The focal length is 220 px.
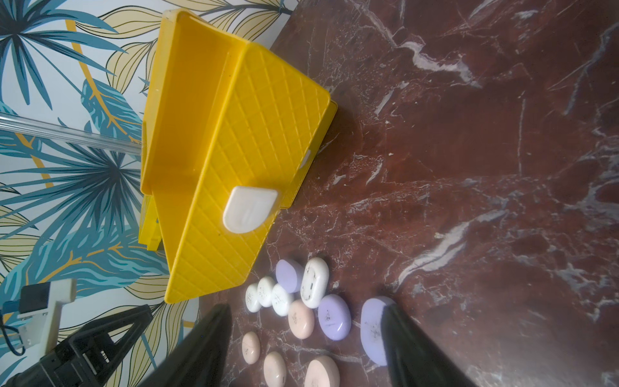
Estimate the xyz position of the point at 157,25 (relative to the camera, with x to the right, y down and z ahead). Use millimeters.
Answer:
(-338, -354, 500)

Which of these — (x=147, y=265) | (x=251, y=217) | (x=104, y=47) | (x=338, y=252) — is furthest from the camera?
(x=147, y=265)

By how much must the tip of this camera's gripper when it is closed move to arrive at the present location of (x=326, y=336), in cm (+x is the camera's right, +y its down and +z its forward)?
(3.1, 14.1, 21.2)

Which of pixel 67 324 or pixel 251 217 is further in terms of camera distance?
pixel 67 324

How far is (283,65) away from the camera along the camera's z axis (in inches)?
4.77

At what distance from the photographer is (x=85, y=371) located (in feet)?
0.844

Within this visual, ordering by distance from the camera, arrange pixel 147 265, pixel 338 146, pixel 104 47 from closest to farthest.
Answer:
pixel 338 146, pixel 104 47, pixel 147 265

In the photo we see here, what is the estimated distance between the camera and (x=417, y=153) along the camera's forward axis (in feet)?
0.800

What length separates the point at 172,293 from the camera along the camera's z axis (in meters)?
0.167

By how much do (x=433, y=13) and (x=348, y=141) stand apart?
0.164 m

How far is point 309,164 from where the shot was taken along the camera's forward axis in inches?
14.55

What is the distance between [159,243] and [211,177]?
67.0cm

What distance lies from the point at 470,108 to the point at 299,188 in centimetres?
25.6

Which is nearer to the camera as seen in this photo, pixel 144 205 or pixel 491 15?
pixel 491 15

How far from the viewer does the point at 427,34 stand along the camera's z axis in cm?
25.2

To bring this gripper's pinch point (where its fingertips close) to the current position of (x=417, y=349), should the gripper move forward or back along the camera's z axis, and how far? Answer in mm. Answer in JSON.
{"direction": "back", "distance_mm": 28}

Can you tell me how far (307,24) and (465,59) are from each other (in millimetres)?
330

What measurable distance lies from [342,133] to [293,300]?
0.854 ft

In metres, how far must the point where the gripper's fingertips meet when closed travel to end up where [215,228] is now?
0.092

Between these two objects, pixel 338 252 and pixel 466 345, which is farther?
pixel 338 252

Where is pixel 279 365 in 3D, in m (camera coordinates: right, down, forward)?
(-0.039, 0.266, 0.354)

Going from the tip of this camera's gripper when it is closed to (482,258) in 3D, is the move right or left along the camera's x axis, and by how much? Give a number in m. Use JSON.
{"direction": "right", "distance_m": 0.156}

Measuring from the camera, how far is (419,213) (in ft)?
0.770

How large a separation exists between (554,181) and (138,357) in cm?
92.9

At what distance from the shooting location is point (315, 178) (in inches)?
14.40

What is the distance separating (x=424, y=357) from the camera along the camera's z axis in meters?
0.065

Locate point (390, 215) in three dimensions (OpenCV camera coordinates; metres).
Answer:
(0.103, 0.028, 0.259)
